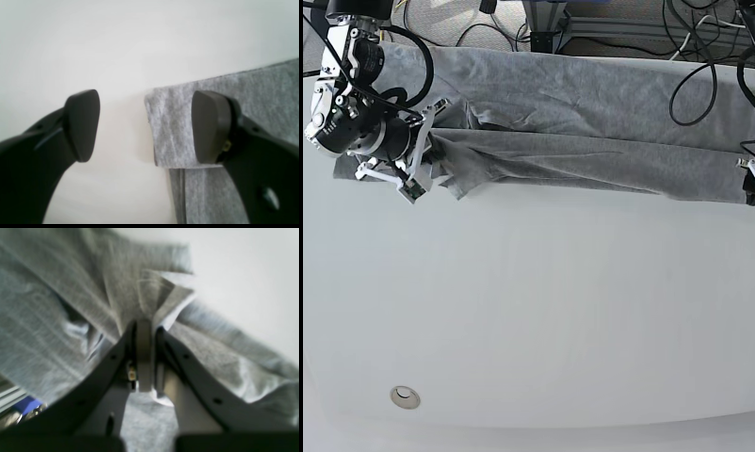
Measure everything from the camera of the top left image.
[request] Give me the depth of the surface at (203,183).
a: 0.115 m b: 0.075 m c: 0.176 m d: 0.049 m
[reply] c: 0.176 m
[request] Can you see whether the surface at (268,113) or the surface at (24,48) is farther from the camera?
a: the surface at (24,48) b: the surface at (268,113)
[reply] a: the surface at (24,48)
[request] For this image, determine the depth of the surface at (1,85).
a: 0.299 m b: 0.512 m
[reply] a: 0.299 m
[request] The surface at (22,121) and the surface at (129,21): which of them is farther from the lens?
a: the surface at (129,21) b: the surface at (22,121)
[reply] b: the surface at (22,121)
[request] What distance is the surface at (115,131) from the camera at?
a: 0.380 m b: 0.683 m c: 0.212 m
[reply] c: 0.212 m
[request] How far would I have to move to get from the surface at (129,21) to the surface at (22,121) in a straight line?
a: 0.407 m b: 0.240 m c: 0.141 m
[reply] b: 0.240 m
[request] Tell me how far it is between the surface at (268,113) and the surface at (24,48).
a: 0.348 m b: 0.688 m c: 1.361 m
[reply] a: 0.348 m
